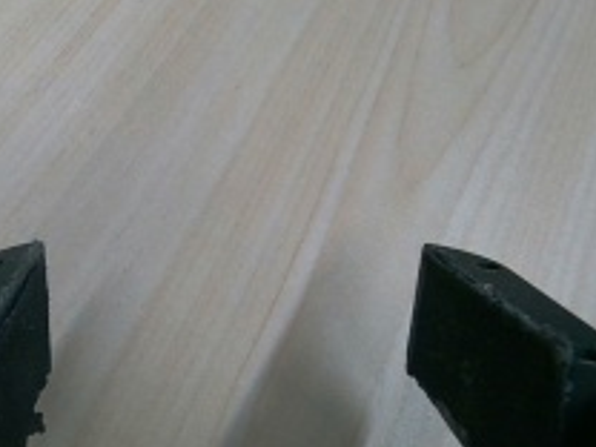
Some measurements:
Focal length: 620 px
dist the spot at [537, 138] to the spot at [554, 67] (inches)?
0.9

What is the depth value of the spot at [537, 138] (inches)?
6.4

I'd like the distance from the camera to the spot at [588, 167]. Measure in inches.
6.4

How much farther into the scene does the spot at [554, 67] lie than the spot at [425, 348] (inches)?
2.9

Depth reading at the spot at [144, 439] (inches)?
4.2

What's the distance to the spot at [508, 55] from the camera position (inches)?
6.7

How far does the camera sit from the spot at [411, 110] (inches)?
6.1

